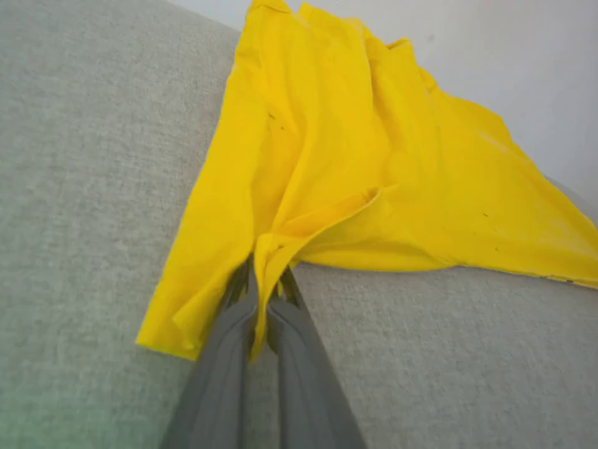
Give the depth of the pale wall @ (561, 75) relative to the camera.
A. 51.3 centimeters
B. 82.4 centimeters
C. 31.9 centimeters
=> A
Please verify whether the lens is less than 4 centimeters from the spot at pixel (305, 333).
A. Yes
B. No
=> B
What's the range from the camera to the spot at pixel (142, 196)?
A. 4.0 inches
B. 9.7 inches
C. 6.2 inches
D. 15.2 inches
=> A
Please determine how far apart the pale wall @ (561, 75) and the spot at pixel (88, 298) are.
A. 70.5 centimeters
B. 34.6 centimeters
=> A
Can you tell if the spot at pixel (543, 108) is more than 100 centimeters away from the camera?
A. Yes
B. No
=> B
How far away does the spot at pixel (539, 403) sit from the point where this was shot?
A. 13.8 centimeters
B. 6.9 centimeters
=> A
